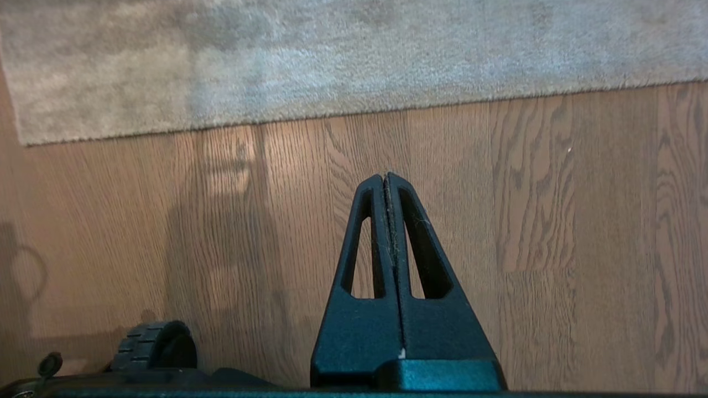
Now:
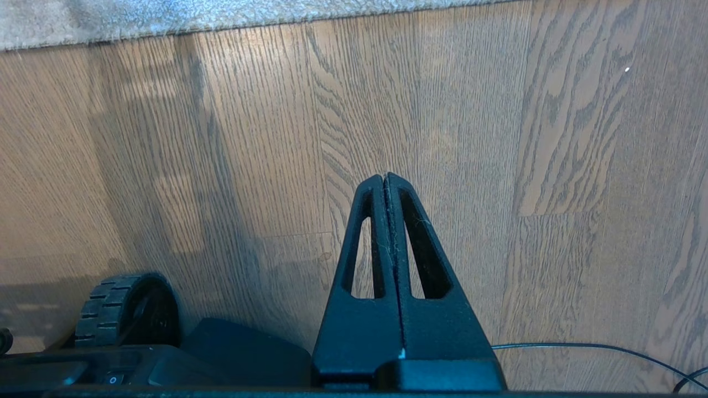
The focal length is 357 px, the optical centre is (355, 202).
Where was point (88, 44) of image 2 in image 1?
[167, 133]
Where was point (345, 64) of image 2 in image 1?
[353, 147]
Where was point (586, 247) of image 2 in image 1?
[568, 301]
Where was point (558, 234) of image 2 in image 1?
[541, 288]
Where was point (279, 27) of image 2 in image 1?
[305, 121]
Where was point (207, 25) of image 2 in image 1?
[253, 120]
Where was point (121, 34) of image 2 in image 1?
[192, 126]
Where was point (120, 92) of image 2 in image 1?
[181, 166]
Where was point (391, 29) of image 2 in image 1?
[387, 121]
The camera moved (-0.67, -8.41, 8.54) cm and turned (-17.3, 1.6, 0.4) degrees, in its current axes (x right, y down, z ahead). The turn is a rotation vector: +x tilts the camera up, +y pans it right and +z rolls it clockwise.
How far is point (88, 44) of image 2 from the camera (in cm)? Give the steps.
In image 1: (167, 133)
Lens distortion: small
With the camera's turn undone = (167, 133) rotated by (17.3, -1.6, -0.4) degrees = (130, 10)
Parallax in x = 130 - 88 = 42 px
Pixels from centre = 130 - 355 = -225 px
Depth = (focal length × move right - pixels from centre × move ahead) / parallax = (357 × (-0.67) - (-225) × 8.54) / 42 = (-239.19 - (-1921.5)) / 42 = 1682.31 / 42 = 40.1 cm
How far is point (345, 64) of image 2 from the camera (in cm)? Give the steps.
In image 1: (353, 147)
Lens distortion: small
With the camera's turn undone = (353, 147) rotated by (17.3, -1.6, -0.4) degrees = (341, 27)
Parallax in y = 27 - 64 = -37 px
Pixels from centre = 27 - 202 = -175 px
Depth = (focal length × move down - pixels from centre × move ahead) / parallax = (357 × (-8.41) - (-175) × 8.54) / (-37) = (-3002.37 - (-1494.5)) / (-37) = -1507.87 / (-37) = 40.8 cm
